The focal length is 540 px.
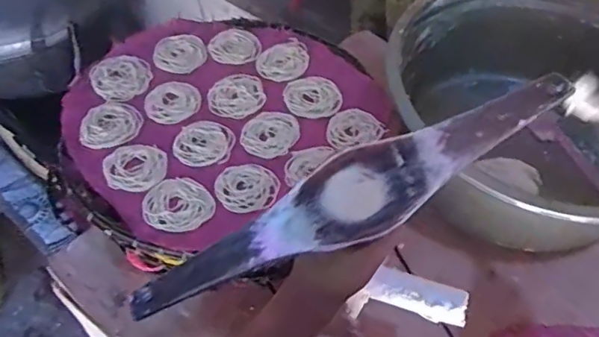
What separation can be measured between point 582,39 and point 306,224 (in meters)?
0.691

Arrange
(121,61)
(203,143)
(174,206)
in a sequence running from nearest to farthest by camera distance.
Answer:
1. (174,206)
2. (203,143)
3. (121,61)

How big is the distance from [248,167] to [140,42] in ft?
0.939

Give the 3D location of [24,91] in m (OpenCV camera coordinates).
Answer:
(-0.715, -0.201, 1.406)

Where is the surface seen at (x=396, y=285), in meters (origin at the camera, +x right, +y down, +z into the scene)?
(0.091, 0.111, 0.509)

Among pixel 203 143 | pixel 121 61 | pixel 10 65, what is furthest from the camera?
pixel 10 65

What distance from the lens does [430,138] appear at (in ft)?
1.214

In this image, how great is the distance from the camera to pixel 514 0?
83.2 cm

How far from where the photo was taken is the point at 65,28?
4.026ft

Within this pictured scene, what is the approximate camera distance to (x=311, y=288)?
40.4 cm

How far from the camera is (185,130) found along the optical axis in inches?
27.73

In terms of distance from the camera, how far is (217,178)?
654 mm

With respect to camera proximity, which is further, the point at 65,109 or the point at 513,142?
the point at 513,142

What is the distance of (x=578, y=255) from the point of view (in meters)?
0.734

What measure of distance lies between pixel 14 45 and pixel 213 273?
1.113 m

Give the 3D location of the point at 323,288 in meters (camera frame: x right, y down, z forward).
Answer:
(0.017, 0.089, 0.400)

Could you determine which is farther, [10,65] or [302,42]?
[10,65]

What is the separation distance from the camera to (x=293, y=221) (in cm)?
35.9

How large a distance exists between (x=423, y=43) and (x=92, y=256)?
0.561 m

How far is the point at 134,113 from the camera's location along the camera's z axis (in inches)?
28.37

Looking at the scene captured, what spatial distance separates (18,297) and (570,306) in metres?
1.738

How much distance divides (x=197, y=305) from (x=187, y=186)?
5.94 inches
